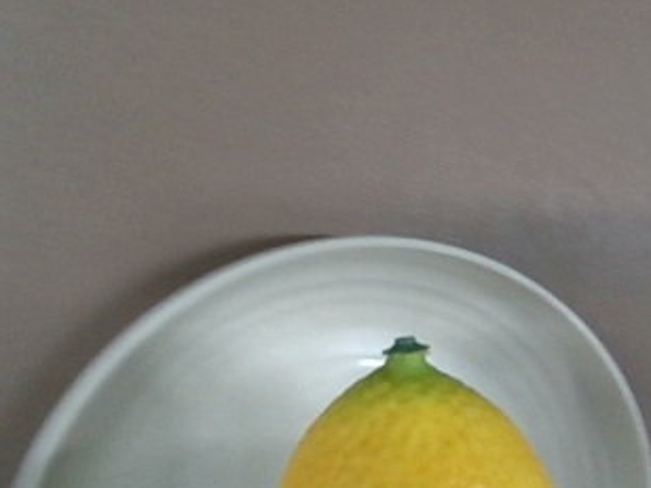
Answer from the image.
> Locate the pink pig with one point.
I don't see any pink pig in this image.
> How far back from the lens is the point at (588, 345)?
About 0.247 m.
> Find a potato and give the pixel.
I don't see a potato.
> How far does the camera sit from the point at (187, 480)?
About 0.242 m.
